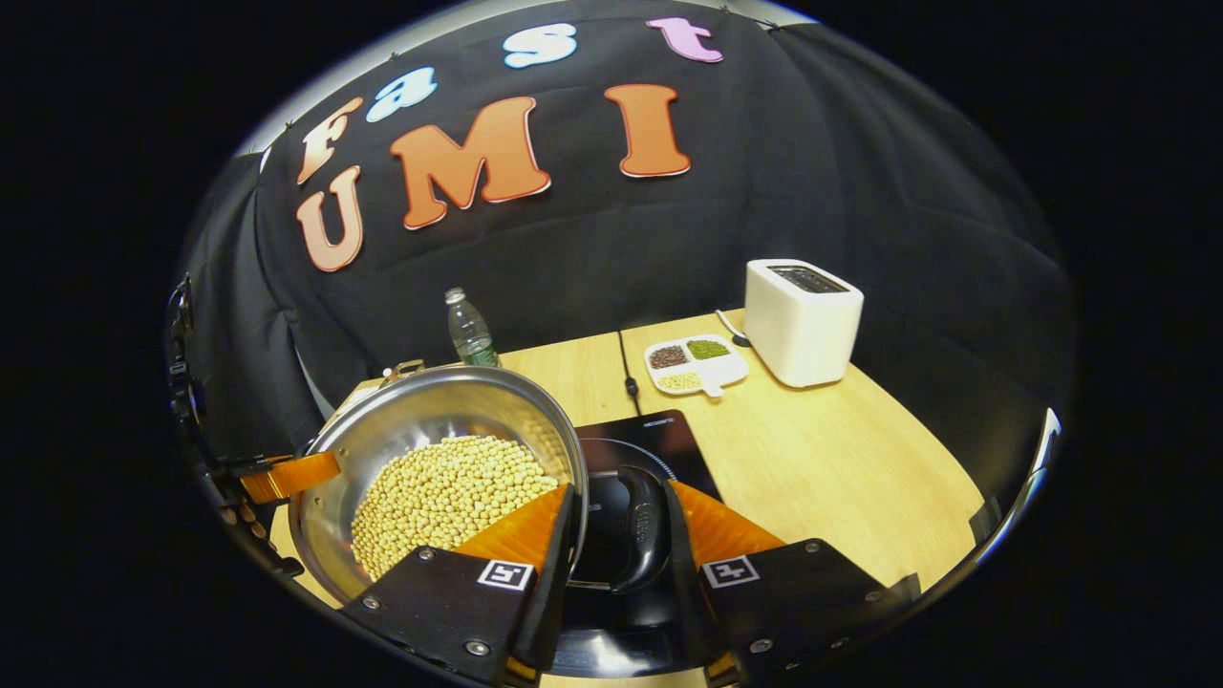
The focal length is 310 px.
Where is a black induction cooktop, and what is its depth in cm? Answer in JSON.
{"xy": [659, 435], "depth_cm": 33.8}
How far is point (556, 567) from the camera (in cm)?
7.6
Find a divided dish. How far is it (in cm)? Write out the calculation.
Position in the image: (696, 362)
Edges: (649, 375), (745, 360)
Apparent span = √((745 - 649)² + (375 - 360)²) = 97 px
Physical span ≈ 16.7 cm
Distance = focal length × physical span / apparent span = 310 × 16.7 / 97 = 53.4 cm
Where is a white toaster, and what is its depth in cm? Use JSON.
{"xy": [804, 319], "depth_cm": 34.0}
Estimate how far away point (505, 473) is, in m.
0.241
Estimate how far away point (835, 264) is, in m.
0.703
